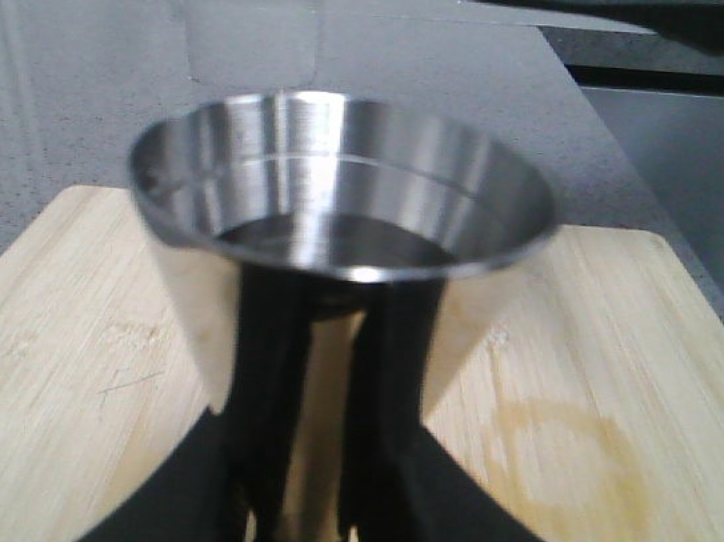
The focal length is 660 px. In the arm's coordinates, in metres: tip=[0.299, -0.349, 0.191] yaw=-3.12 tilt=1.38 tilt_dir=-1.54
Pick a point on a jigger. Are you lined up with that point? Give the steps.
Jigger: pixel (336, 232)
Spot straight below the gripper: (306, 425)
Gap right in the image ≈ 0.004 m
Gap up in the image ≈ 0.001 m
Image right, in the arm's axes = (cos(yaw), sin(yaw)) = (cos(-3.12), sin(-3.12)) = (-1.000, -0.022)
Image up, in the arm's axes = (-sin(yaw), cos(yaw)) = (0.022, -1.000)
Move = gap right × image right + gap up × image up = 0.004 × (-1.000, -0.022) + 0.001 × (0.022, -1.000) = (-0.004, -0.001) m
Goal = tip + move = (0.299, -0.349) + (-0.004, -0.001) = (0.295, -0.350) m
Length of the move = √((-0.004)² + (-0.001)²) = 0.004 m
Lined up (within 0.02 m)? 0.004 < 0.02, so yes
